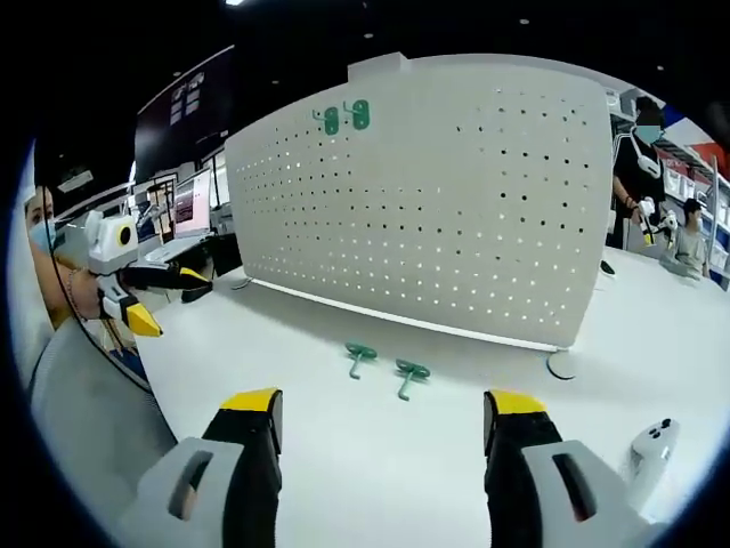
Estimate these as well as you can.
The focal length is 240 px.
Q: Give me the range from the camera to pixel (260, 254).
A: I'd estimate 0.503 metres.
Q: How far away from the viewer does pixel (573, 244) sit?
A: Pixel (573, 244) sits about 0.216 metres away.
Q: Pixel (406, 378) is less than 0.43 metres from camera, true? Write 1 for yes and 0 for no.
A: 1
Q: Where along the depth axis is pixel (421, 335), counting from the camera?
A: I'd say 0.351 metres.
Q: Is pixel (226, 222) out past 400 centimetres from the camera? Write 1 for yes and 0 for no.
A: 0
